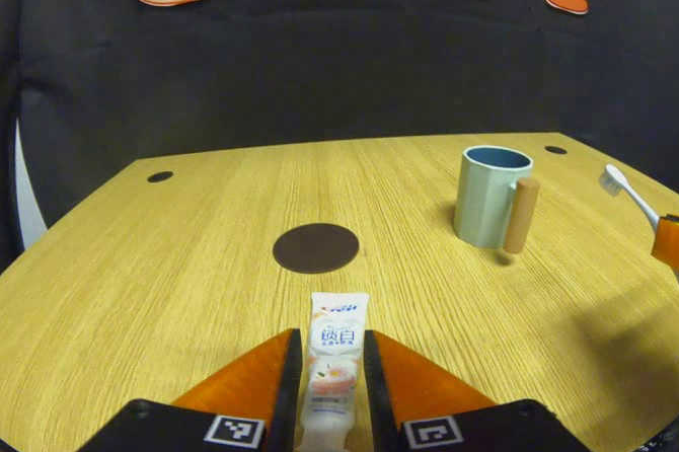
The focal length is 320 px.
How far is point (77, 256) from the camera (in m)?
0.344
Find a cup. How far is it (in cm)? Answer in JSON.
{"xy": [497, 183], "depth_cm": 29.1}
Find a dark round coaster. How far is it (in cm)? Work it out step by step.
Position in the image: (316, 247)
Edges: (273, 248), (358, 248)
Apparent size = 358 - 273 = 85 px
Physical size ≈ 9.5 cm
Depth = focal length * physical size / apparent size = 320 * 9.5 / 85 = 35.8 cm
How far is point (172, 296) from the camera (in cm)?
28.4
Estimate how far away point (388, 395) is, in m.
0.091
